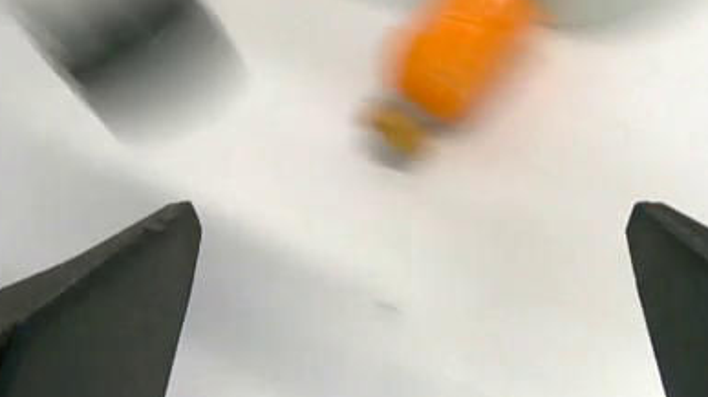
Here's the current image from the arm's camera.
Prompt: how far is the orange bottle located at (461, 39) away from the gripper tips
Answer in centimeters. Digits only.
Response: 25.8

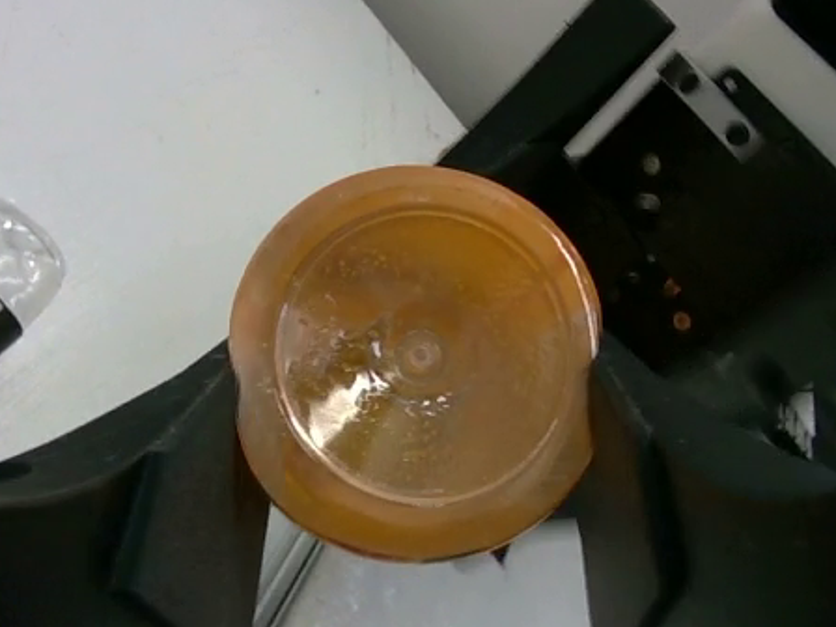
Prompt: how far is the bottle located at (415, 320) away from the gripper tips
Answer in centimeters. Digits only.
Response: 2.0

